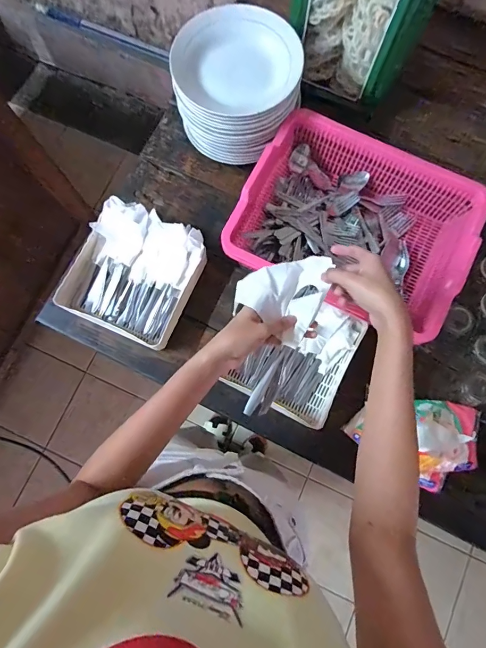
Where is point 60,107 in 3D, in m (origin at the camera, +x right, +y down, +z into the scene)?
(-0.850, -1.008, 1.737)

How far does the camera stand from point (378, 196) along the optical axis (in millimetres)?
746

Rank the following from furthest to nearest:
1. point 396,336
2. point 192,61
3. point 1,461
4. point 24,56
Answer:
1. point 24,56
2. point 1,461
3. point 192,61
4. point 396,336

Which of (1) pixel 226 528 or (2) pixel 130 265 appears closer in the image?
(1) pixel 226 528

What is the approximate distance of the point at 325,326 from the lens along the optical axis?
2.240 feet

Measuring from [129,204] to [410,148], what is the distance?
2.192ft

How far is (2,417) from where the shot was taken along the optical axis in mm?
1276

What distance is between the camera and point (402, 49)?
0.694 m

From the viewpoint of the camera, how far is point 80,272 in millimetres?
706

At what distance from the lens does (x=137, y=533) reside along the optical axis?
0.239 metres

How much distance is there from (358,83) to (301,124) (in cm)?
15.9

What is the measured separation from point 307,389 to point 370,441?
0.943 feet

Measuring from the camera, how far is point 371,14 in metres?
0.639

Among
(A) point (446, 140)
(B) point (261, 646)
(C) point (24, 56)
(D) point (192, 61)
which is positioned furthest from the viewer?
(C) point (24, 56)

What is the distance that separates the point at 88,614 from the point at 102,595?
0.012 m

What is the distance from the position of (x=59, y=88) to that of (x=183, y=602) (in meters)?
2.074

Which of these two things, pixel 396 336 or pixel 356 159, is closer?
pixel 396 336

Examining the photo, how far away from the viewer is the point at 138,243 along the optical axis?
695 mm

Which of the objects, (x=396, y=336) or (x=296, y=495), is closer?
(x=396, y=336)

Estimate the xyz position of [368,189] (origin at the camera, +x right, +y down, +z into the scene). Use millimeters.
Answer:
(251, -269, 750)

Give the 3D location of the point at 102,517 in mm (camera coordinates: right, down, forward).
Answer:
(-91, 126, 242)

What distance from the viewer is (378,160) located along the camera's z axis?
2.463 ft

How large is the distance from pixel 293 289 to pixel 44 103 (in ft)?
6.086
